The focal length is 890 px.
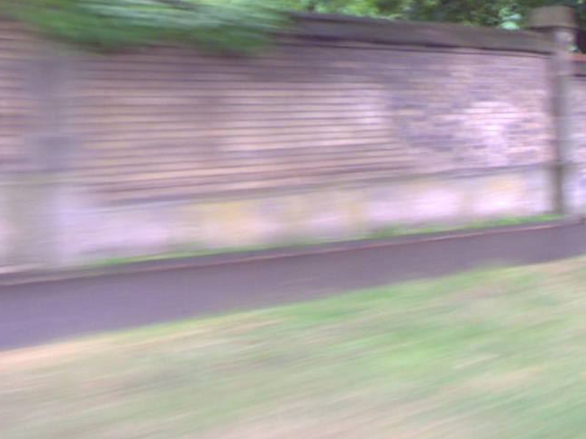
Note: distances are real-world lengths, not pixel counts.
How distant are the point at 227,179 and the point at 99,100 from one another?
1754mm

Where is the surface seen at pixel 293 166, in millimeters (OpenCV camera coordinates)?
(-4, -560, 9893)

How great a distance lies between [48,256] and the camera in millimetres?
7418

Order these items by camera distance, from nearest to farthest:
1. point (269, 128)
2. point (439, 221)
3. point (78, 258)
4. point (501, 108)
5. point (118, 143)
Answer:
point (78, 258) < point (118, 143) < point (269, 128) < point (439, 221) < point (501, 108)

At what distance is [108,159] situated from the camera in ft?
26.7

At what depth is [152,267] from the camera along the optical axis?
803 centimetres

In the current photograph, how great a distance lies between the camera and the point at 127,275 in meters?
7.62

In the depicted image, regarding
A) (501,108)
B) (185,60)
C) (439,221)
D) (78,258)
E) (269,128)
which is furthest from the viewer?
(501,108)

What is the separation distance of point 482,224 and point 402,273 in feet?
15.5

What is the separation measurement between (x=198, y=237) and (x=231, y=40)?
76.2 inches

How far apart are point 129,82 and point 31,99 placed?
1.05 meters

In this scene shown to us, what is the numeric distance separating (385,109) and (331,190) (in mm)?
1338

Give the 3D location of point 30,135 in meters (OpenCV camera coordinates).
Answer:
(-2.26, -0.69, 7.49)

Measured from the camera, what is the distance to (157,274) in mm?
7652

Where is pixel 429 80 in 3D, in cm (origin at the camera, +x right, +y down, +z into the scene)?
(174, -172, 1152)

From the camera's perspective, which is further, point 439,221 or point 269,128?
point 439,221

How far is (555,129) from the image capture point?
542 inches

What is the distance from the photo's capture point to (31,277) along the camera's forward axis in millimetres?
7148

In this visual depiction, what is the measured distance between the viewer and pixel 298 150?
32.6ft

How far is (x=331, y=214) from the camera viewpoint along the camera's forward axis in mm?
10341

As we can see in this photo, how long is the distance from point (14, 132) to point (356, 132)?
4.46 meters

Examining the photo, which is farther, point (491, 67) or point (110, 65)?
point (491, 67)

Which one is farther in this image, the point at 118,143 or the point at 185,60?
the point at 185,60
